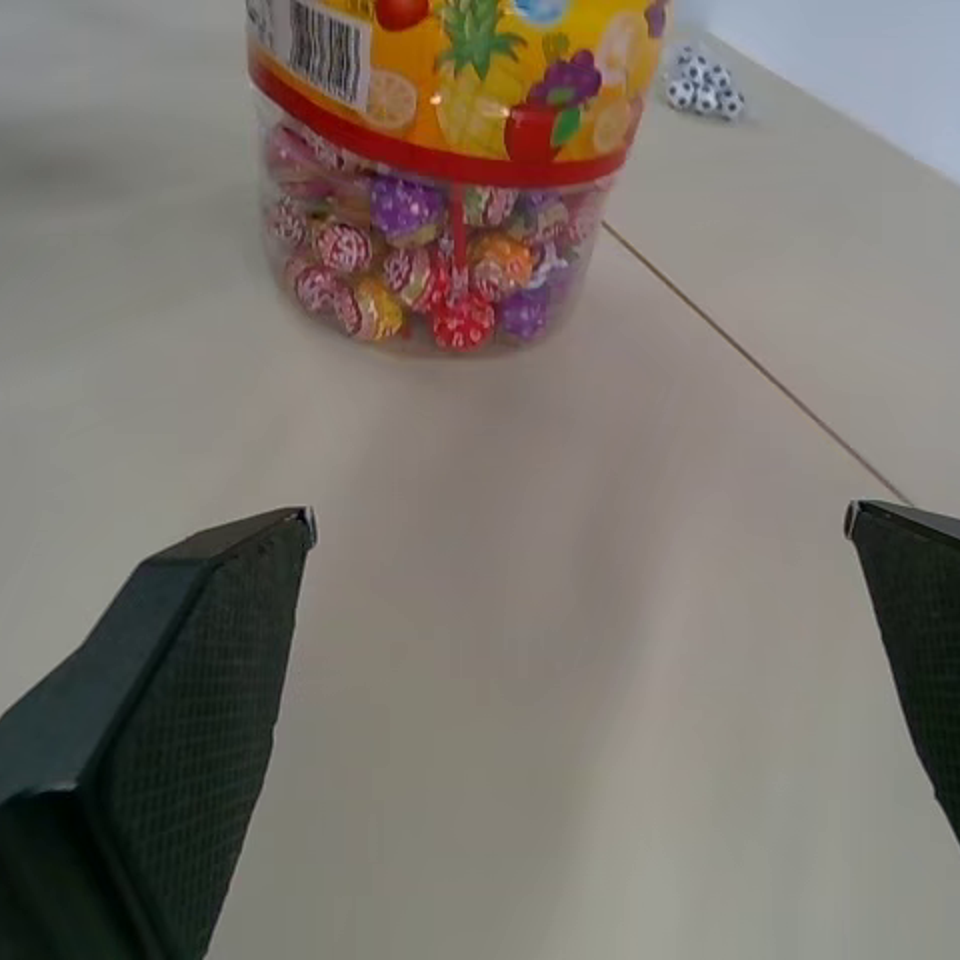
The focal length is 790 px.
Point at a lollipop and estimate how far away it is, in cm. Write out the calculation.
Position in the image: (409, 211)
Endpoints: (372, 206), (440, 222)
Size in the image = √((440 − 372)² + (222 − 206)²) = 70 px
Physical size ≈ 2.2 cm
Depth = focal length × physical size ÷ size in the image = 790 × 2.2 ÷ 70 = 24.8 cm
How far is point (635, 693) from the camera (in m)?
0.21
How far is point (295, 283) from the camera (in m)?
0.28
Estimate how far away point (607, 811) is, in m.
0.18
